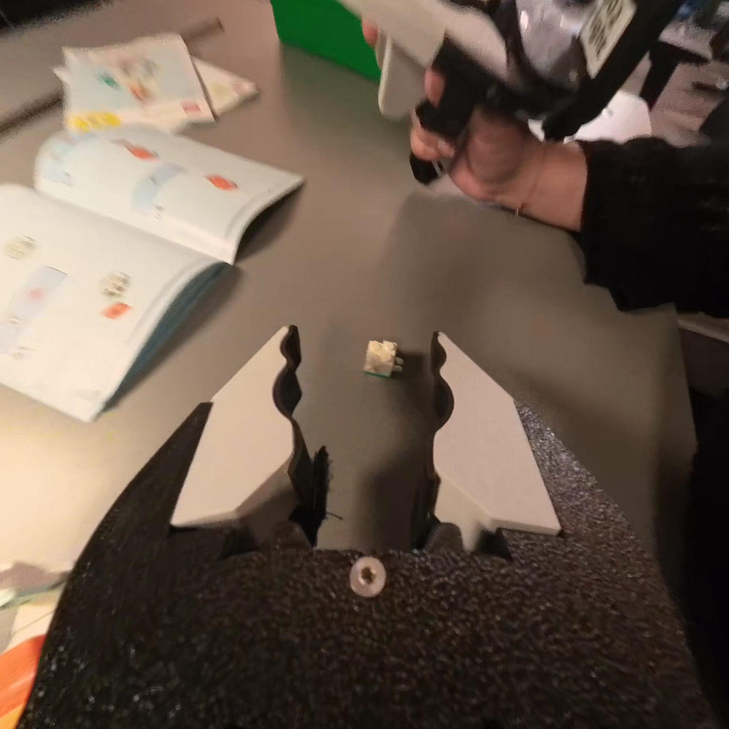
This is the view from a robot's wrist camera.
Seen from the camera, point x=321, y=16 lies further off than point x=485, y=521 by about 12.0in.
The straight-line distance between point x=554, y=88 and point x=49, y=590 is 13.6in.
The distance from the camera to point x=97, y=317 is 7.0in.
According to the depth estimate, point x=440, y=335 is 5.1in from the camera.
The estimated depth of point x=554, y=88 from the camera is 7.0in.
